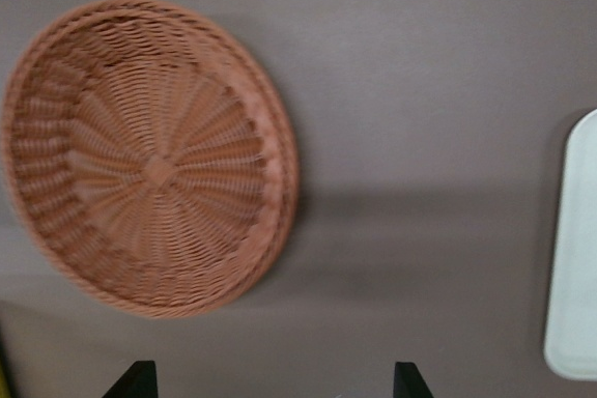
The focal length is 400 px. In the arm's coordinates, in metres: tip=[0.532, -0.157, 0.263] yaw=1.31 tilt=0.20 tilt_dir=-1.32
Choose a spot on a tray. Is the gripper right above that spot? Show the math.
Tray: pixel (596, 245)
Spot straight below the gripper: (339, 224)
Offset right in the picture ~ 0.241 m
Offset up in the picture ~ -0.013 m
Picture right, in the arm's axes = (cos(yaw), sin(yaw)) = (cos(1.31), sin(1.31)) = (0.258, 0.966)
Picture up, in the arm's axes = (-sin(yaw), cos(yaw)) = (-0.966, 0.258)
Move = offset right * picture right + offset up * picture up = 0.241 * (0.258, 0.966) + (-0.013) * (-0.966, 0.258) = (0.075, 0.229) m
Goal = tip + move = (0.532, -0.157) + (0.075, 0.229) = (0.607, 0.072) m
Length of the move = sqrt(0.075**2 + 0.229**2) = 0.241 m
Lined up (within 0.02 m)? 0.241 >= 0.02, so no
